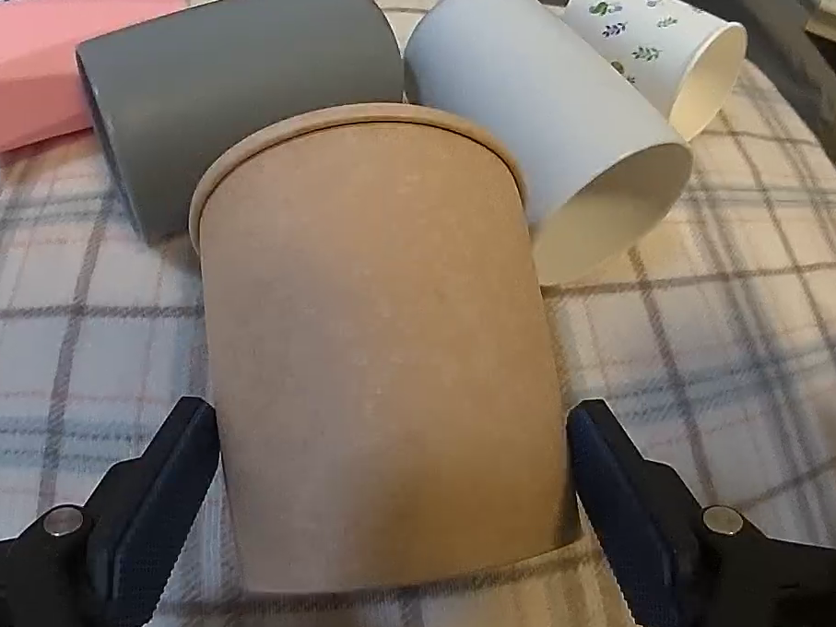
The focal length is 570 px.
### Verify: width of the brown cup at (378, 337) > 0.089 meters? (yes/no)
No

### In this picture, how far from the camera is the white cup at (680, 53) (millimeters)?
Approx. 218 millimeters

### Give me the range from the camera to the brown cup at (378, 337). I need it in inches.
Approx. 3.6 inches

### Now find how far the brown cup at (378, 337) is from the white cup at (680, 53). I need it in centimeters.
Approx. 21.0 centimeters

